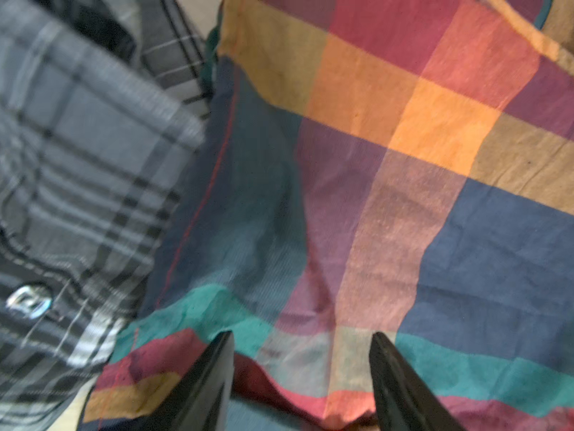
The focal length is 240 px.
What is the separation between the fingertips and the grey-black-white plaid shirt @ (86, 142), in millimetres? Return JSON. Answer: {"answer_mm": 96}
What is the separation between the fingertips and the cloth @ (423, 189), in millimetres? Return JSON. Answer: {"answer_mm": 108}
